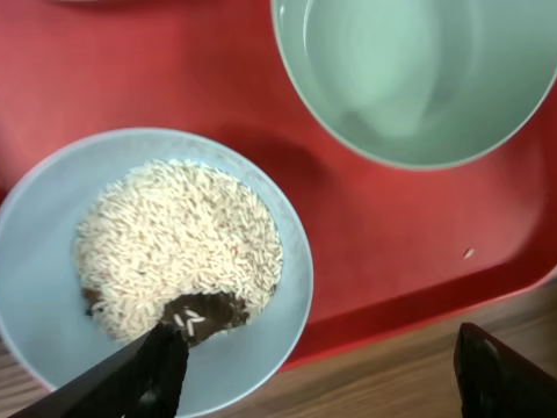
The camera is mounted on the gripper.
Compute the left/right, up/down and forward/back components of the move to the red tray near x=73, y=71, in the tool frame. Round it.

left 11 cm; up 5 cm; forward 11 cm

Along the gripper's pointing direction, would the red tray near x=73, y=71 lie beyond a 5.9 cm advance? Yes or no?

yes

